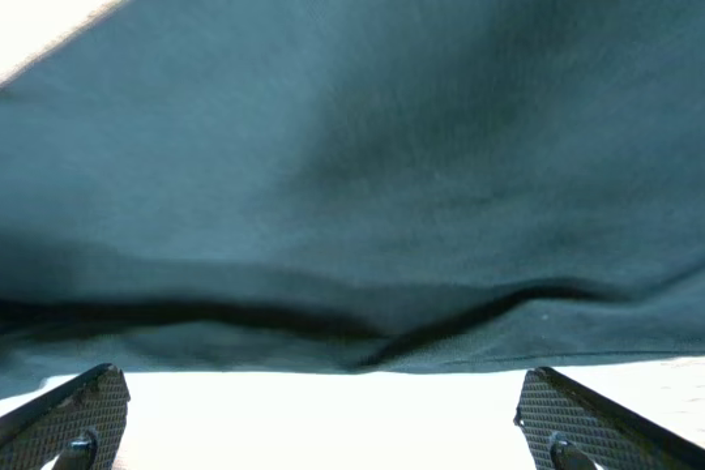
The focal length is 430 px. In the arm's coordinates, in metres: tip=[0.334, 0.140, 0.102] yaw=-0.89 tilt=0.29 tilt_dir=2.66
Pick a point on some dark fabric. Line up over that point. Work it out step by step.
Dark fabric: pixel (330, 187)
Going straight down, the gripper lands at: (390, 186)
Gap right in the picture ~ -0.027 m
Gap up in the picture ~ -0.004 m
Picture right, in the arm's axes = (cos(yaw), sin(yaw)) = (cos(-0.89), sin(-0.89)) = (0.629, -0.777)
Picture up, in the arm's axes = (-sin(yaw), cos(yaw)) = (0.777, 0.629)
Move = gap right * picture right + gap up * picture up = -0.027 * (0.629, -0.777) + (-0.004) * (0.777, 0.629) = (-0.020, 0.018) m
Goal = tip + move = (0.334, 0.140) + (-0.020, 0.018) = (0.314, 0.158) m
Distance to move = sqrt((-0.020)**2 + 0.018**2) = 0.027 m
Lined up already (within 0.02 m)? 0.027 >= 0.02, so no
